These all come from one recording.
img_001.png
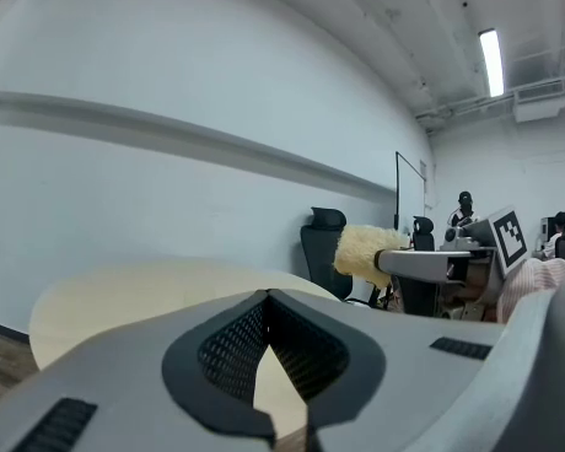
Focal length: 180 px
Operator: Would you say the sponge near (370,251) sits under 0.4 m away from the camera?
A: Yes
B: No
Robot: A
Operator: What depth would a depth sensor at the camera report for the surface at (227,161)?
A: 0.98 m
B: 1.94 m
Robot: A
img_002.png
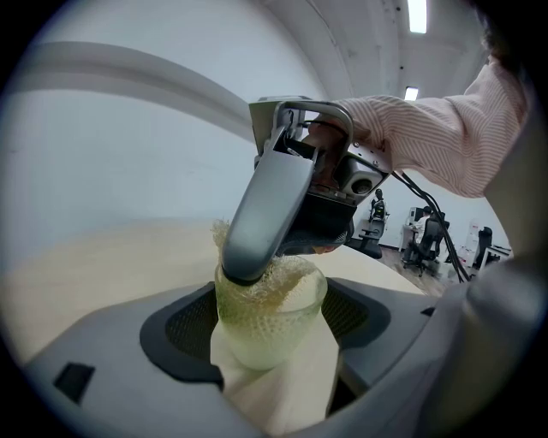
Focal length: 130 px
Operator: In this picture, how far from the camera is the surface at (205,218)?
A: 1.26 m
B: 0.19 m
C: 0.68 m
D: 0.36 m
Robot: C
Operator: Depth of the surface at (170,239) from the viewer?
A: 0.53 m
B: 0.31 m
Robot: B
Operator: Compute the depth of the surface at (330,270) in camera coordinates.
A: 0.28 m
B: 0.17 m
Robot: A
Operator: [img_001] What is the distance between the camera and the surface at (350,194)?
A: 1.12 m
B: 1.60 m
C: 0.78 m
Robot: B
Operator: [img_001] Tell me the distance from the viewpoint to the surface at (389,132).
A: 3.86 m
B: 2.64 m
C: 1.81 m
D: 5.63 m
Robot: C
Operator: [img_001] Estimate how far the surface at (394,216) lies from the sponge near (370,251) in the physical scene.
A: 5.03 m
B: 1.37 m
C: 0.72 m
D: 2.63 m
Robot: B
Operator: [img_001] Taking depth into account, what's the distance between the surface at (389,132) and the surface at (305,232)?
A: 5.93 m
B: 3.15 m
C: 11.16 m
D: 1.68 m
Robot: D
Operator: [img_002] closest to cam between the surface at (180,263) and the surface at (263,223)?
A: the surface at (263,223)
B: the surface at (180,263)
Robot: A
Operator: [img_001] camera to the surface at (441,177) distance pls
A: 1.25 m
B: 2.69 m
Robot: B
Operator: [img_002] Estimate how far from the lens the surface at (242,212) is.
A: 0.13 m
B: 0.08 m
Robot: B
